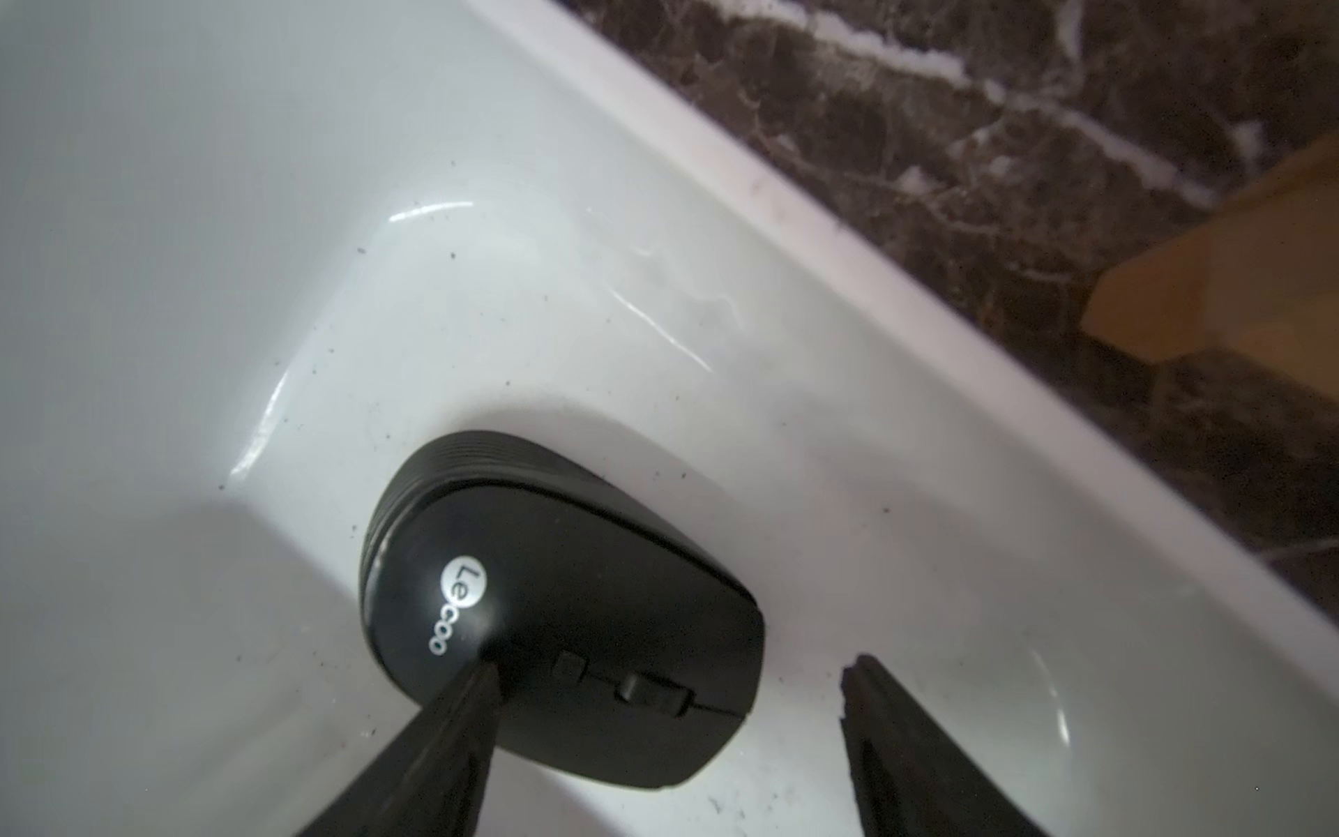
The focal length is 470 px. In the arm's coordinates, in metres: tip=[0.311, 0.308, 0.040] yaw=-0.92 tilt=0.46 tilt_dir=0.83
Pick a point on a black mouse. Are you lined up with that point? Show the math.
Black mouse: pixel (523, 570)
Going straight down, the gripper lands at: (670, 668)
Error right in the image ≈ -0.030 m
Error up in the image ≈ 0.022 m
Image right, in the arm's axes = (cos(yaw), sin(yaw)) = (cos(-0.92), sin(-0.92)) = (0.606, -0.796)
Image up, in the arm's axes = (-sin(yaw), cos(yaw)) = (0.796, 0.606)
Move = error right × image right + error up × image up = -0.030 × (0.606, -0.796) + 0.022 × (0.796, 0.606) = (-0.001, 0.037) m
Target = tip + move = (0.311, 0.308) + (-0.001, 0.037) = (0.310, 0.345) m
Distance to move = √((-0.001)² + 0.037²) = 0.037 m
Lined up (within 0.02 m)? 0.037 ≥ 0.02, so no
